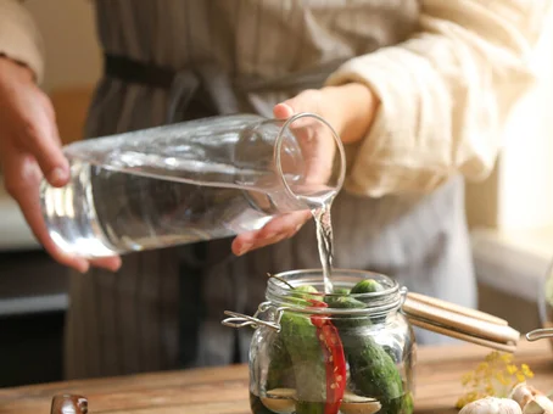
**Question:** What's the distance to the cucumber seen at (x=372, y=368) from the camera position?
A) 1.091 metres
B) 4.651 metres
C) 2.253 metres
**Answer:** A)

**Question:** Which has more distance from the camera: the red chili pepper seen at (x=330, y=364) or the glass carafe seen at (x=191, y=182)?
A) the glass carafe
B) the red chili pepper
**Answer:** A)

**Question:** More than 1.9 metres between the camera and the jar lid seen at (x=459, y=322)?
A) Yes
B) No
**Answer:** B)

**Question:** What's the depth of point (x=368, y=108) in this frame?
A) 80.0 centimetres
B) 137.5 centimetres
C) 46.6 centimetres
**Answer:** B)

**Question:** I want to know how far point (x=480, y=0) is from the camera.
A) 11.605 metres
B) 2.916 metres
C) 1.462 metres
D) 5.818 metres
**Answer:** C)

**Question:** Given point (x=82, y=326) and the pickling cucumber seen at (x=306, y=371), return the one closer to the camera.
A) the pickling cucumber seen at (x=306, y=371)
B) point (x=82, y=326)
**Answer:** A)

